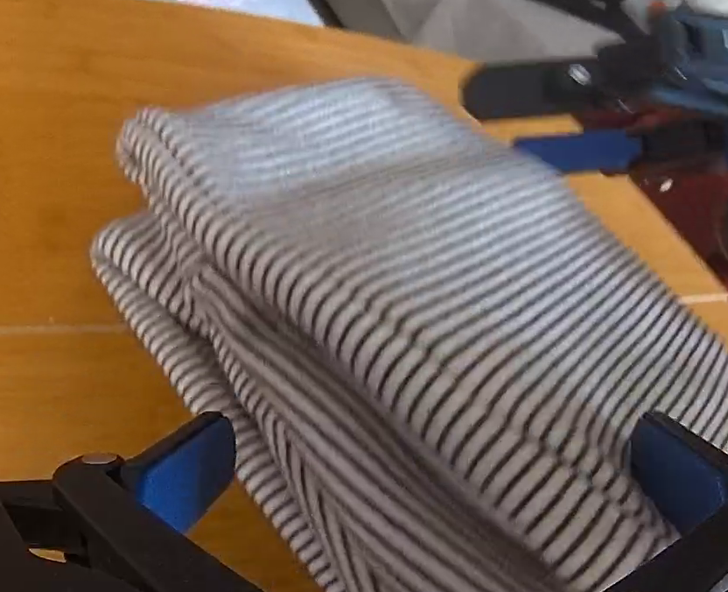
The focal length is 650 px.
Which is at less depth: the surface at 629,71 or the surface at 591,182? It's the surface at 629,71.
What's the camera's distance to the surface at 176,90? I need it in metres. It's about 0.307 meters away.
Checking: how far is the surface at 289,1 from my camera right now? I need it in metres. That's 0.787 meters.
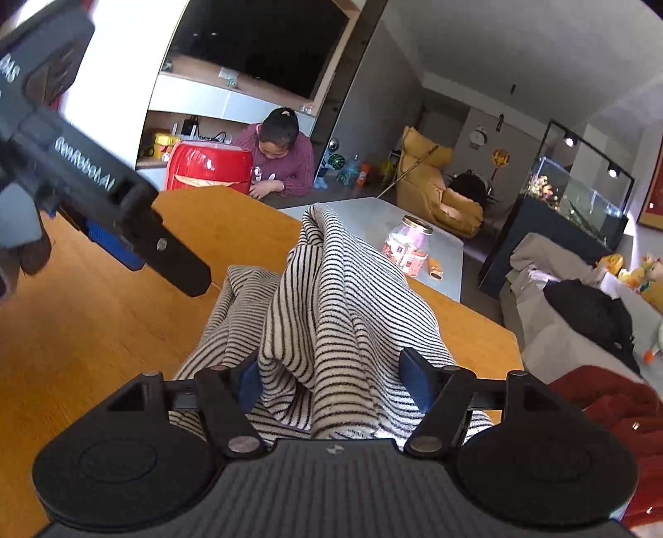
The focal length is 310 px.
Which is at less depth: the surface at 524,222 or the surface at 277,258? It's the surface at 277,258.
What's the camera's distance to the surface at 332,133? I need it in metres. It's about 3.059 meters away.
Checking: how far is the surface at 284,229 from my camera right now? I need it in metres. That's 0.466 meters.
